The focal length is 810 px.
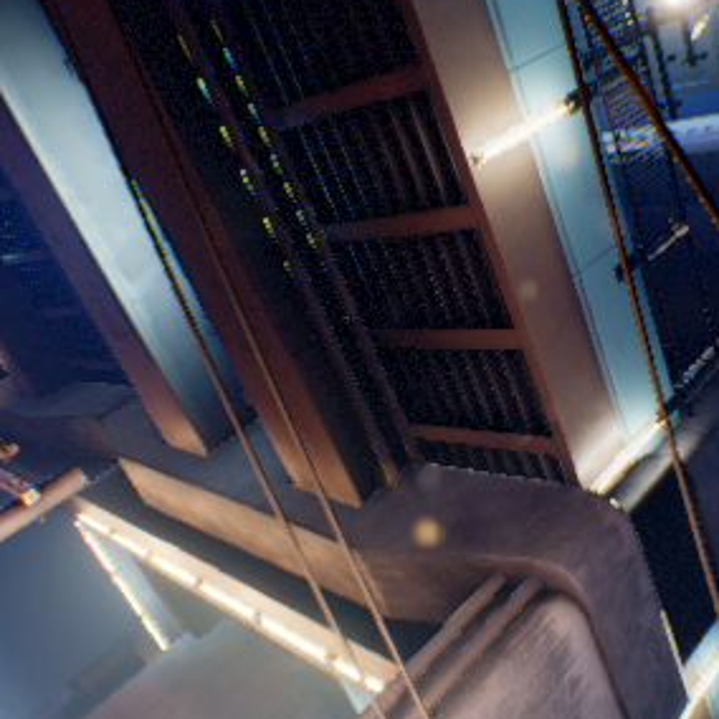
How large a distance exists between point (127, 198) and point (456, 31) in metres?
8.97

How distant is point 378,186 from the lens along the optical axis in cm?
1130

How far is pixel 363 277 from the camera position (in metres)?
12.6

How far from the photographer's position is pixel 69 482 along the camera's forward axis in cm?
696

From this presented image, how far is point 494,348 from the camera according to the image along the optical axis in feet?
36.1

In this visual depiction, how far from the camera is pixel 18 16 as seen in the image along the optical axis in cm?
1519

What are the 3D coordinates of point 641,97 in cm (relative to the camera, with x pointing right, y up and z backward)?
(99, 91, -270)

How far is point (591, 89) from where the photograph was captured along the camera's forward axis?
1068cm

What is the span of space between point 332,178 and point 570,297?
3.92 m

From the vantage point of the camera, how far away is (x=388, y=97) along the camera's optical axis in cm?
996

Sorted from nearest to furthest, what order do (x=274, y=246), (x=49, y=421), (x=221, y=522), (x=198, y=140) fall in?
(x=198, y=140) < (x=274, y=246) < (x=221, y=522) < (x=49, y=421)

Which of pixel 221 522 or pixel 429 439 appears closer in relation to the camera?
pixel 429 439

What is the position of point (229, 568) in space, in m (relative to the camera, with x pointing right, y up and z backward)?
(-2.38, -4.04, -16.14)

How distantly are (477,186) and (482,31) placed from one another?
1812 mm

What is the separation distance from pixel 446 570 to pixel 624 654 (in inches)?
106

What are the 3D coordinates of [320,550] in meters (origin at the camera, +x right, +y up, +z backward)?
(-0.55, -3.13, -13.43)

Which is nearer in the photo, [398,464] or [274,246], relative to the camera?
[274,246]

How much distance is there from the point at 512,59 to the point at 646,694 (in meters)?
8.90

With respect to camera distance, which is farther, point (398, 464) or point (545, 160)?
point (398, 464)

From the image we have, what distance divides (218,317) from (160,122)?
9.28 metres

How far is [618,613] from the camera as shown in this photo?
10552 mm

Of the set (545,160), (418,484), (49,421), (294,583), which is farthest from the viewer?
(49,421)

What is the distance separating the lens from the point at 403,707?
971 centimetres
